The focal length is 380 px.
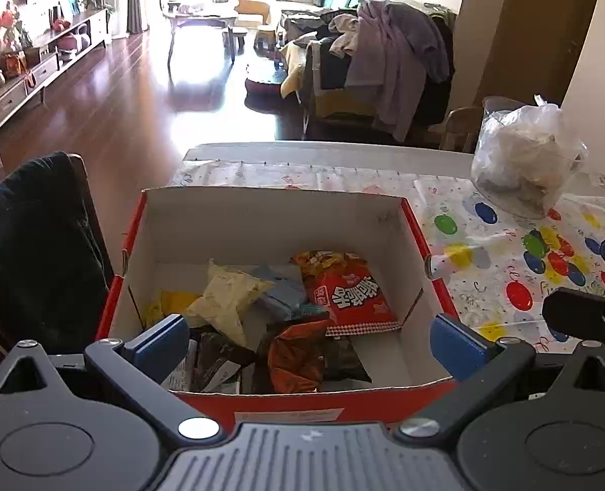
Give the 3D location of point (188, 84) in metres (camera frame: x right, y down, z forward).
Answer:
(-0.932, -1.295, 2.773)

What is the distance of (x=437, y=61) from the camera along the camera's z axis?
179.2cm

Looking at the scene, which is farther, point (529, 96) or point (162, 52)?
point (162, 52)

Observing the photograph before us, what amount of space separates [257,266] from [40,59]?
9.754ft

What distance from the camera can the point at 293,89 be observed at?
6.738 feet

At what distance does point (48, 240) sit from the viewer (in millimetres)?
508

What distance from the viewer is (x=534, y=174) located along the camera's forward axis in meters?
0.557

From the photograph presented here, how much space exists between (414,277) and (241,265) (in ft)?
0.659

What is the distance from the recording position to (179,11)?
2883 mm

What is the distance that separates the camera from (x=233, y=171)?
58.7cm

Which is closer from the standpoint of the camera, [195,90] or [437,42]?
[437,42]

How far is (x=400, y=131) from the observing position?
2.016 m

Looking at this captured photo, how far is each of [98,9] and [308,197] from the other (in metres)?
4.373

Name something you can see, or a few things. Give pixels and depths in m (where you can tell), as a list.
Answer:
- red cardboard box (415,235): 0.364 m
- container (526,159): 0.543 m
- small white tube (441,265)
- red packet (355,295): 0.383 m

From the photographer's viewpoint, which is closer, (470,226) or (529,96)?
(470,226)

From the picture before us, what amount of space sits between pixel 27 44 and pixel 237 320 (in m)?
3.132

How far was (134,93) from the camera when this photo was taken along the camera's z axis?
2582mm

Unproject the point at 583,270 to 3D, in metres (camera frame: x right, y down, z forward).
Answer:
(0.476, 0.049, 0.512)
